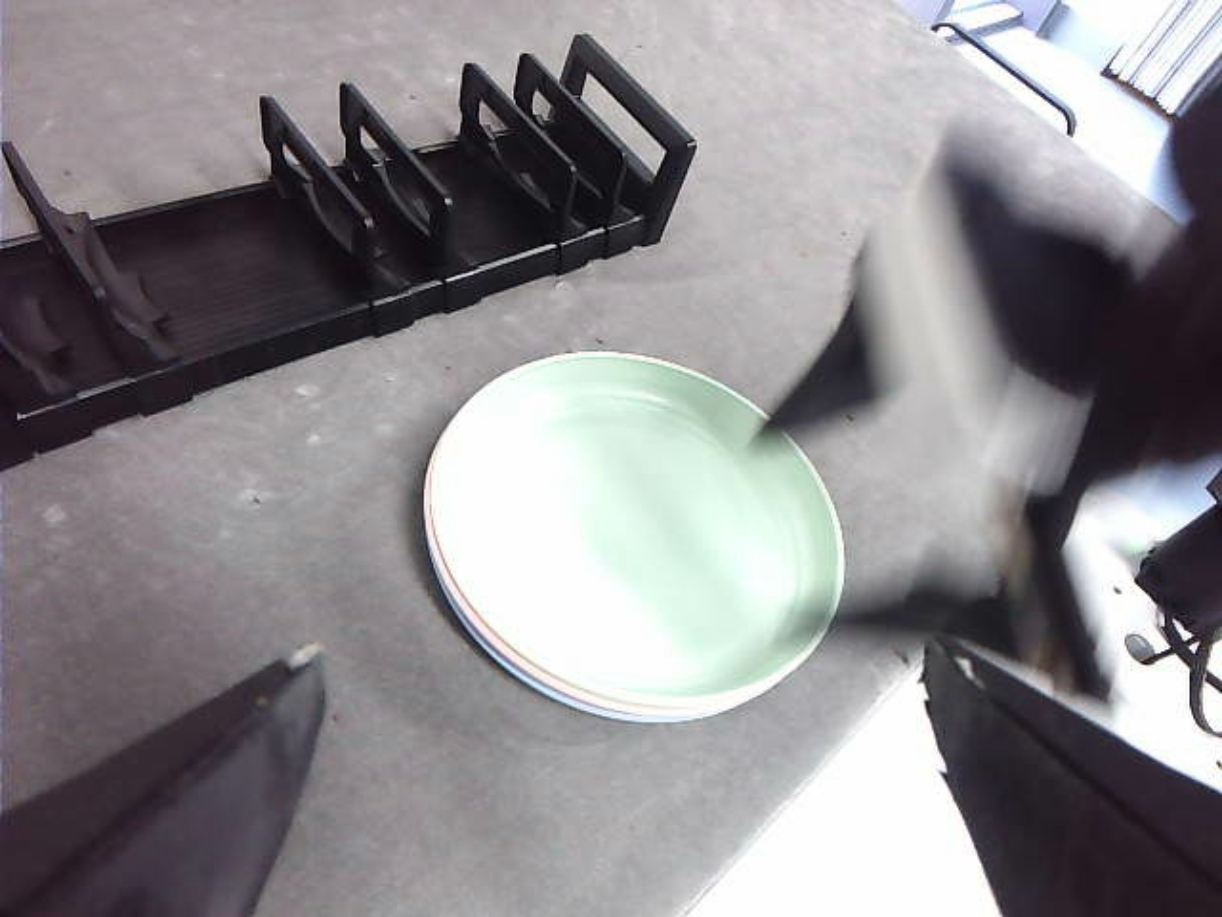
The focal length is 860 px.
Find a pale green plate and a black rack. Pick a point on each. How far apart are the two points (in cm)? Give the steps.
Pale green plate: pixel (642, 554), depth ~ 44.1 cm
Black rack: pixel (239, 281), depth ~ 47.0 cm
Offset in the image plane ~ 26.1 cm
Depth offset = 47.0 - 44.1 = 2.9 cm
Straight-line distance = sqrt(offset in the image plane**2 + depth offset**2) = sqrt(26.1**2 + 2.9**2) = 26.3 cm
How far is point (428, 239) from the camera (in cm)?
50.1
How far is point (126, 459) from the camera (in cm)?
39.7
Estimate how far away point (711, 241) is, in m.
0.62
